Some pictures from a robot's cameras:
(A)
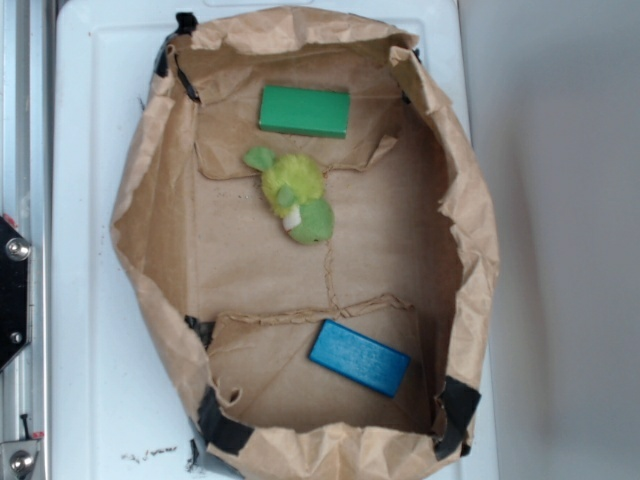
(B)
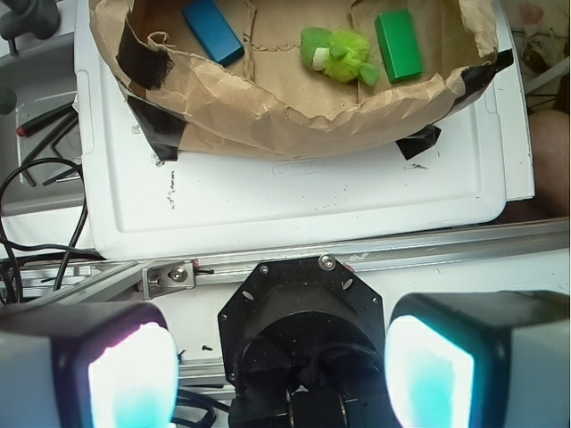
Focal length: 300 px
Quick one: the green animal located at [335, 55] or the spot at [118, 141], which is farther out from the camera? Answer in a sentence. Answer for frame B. Between the spot at [118, 141] and the green animal located at [335, 55], the more distant from the lens is the spot at [118, 141].
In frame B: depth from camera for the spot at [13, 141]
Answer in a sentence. The distance between the lens and the spot at [13, 141] is 369 millimetres.
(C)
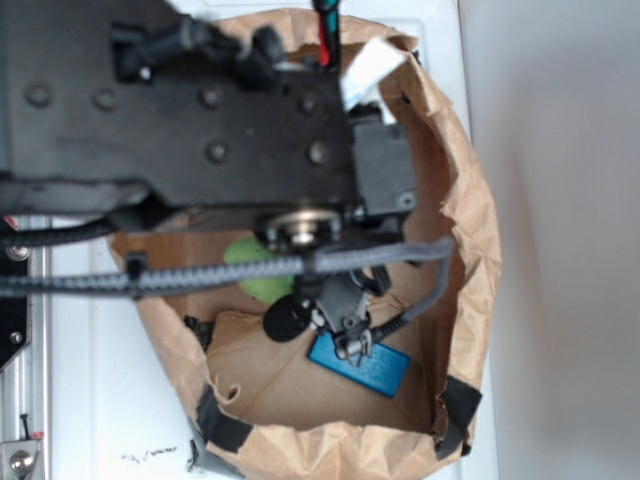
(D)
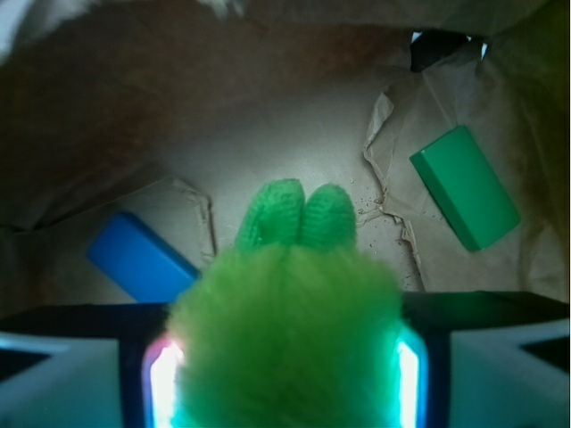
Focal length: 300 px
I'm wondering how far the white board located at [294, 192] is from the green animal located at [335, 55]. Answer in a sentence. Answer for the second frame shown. From the green animal located at [335, 55] to the white board located at [294, 192] it is 131 millimetres.
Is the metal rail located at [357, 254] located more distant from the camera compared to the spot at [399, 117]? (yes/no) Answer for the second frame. yes
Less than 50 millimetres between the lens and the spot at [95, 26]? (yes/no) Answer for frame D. no
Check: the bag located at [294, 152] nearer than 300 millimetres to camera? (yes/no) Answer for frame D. yes
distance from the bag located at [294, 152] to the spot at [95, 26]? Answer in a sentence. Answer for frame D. The vector from the bag located at [294, 152] to the spot at [95, 26] has a length of 120 millimetres.
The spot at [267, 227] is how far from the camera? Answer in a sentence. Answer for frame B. The distance between the lens and the spot at [267, 227] is 303 millimetres.
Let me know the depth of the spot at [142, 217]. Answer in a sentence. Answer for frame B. The estimated depth of the spot at [142, 217] from the camera is 307 millimetres.
